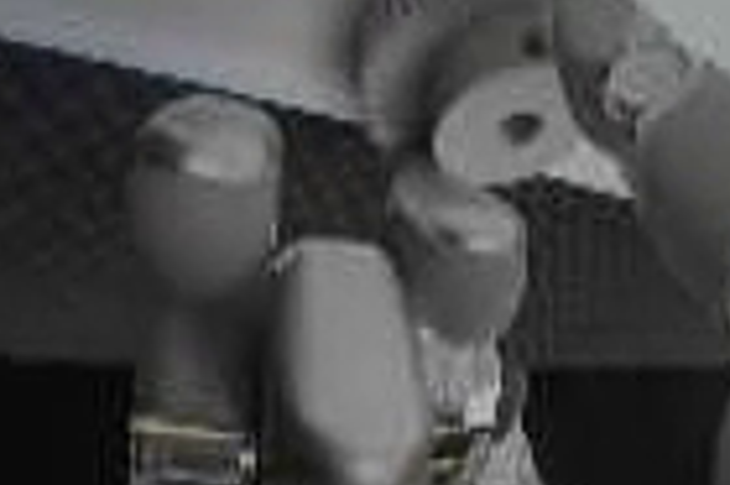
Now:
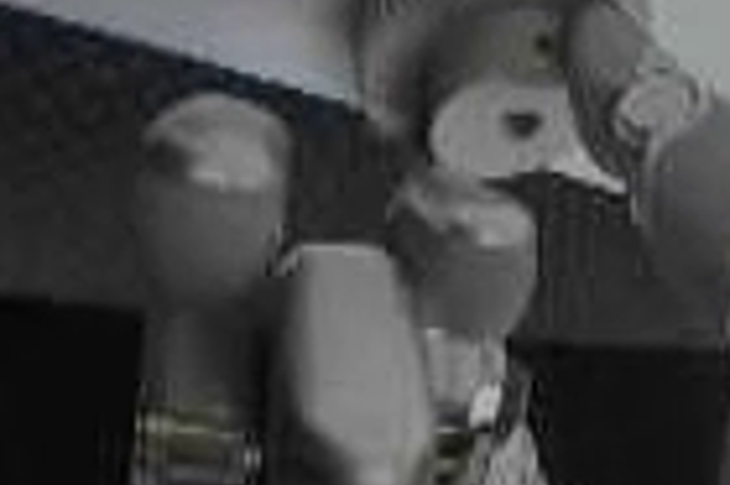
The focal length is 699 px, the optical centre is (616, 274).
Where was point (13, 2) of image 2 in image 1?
[31, 41]
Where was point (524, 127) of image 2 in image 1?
[521, 131]
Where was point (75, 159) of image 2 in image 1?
[92, 208]
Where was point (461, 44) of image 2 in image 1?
[459, 51]
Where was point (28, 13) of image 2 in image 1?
[44, 55]
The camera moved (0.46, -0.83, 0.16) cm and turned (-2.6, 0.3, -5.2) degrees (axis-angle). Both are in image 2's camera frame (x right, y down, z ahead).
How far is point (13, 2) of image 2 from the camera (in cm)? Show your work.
Same point in image 1: (31, 41)
Lens distortion: too large to triangulate
Estimated depth ~ 9.3 cm
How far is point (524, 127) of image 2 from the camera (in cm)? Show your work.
Same point in image 1: (521, 131)
Lens distortion: too large to triangulate
Estimated depth ~ 13.4 cm
